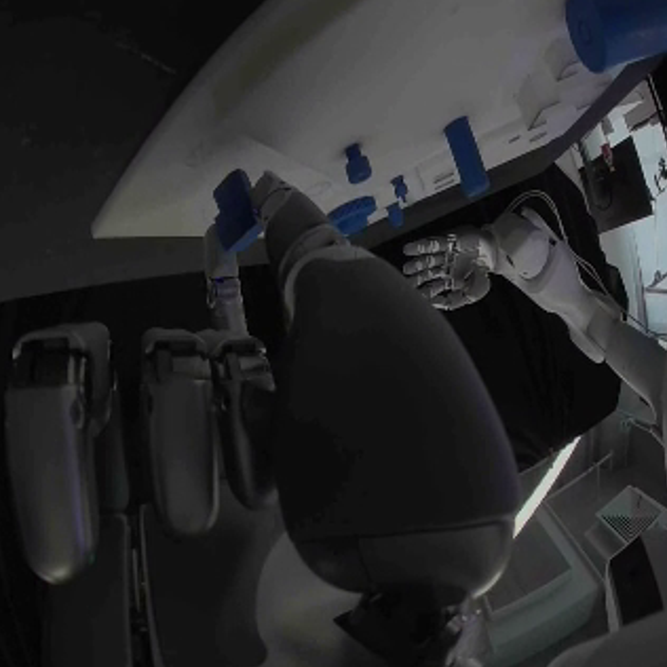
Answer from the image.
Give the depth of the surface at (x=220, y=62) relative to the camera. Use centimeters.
7.4 centimeters

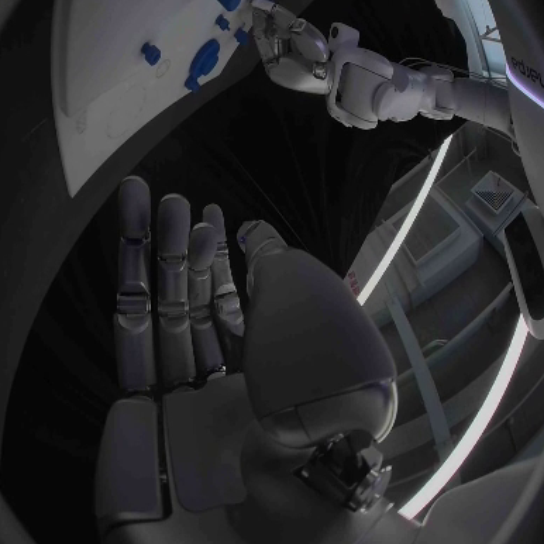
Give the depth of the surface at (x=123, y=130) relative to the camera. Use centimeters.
16.2 centimeters

